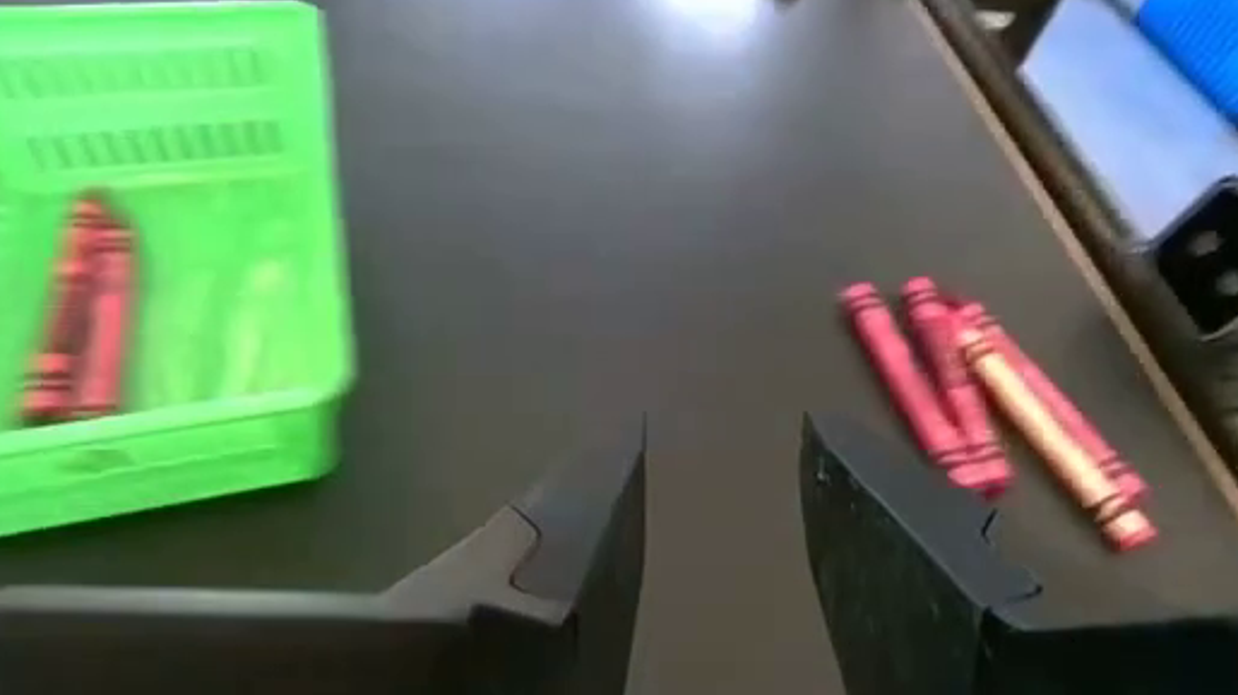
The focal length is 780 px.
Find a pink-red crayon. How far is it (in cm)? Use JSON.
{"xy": [933, 318], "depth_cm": 26.1}
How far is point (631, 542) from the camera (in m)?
0.09
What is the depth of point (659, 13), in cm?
38.1
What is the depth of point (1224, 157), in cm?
196.2
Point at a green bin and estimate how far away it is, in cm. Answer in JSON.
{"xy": [152, 104], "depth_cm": 24.1}
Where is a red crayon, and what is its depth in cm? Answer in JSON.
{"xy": [878, 333], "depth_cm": 25.8}
